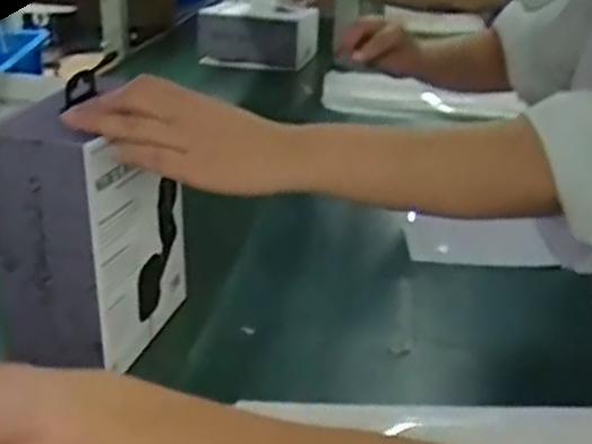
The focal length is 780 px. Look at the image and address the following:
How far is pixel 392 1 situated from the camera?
6.534 feet

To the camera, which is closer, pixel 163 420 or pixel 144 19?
pixel 163 420

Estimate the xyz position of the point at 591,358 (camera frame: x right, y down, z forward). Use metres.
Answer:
(0.249, 0.115, 0.651)

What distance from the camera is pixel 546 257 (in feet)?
2.283

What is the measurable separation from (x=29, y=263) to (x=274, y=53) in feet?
3.201

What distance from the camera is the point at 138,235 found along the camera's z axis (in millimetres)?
597

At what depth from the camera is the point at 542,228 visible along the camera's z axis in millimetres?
684

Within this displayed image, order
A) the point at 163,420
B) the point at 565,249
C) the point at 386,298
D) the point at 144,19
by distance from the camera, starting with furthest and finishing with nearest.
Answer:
1. the point at 144,19
2. the point at 386,298
3. the point at 565,249
4. the point at 163,420

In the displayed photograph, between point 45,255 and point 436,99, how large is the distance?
27.50 inches

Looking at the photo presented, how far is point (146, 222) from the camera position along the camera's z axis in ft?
2.006

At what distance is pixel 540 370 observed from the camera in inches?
26.72

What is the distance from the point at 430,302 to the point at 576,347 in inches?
5.71

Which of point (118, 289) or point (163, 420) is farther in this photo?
point (118, 289)

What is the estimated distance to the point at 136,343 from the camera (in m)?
0.613

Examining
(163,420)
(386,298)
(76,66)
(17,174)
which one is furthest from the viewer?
(76,66)

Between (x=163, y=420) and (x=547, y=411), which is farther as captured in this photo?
(x=547, y=411)

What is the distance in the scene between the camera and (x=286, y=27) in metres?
1.447

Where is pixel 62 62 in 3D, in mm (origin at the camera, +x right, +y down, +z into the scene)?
(-433, -295, 1444)

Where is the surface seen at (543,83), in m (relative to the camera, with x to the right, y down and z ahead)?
(0.343, -0.192, 1.071)

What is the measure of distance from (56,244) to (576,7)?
705mm

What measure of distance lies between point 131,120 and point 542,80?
726 millimetres

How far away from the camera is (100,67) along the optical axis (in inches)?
58.70

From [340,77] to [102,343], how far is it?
0.789m
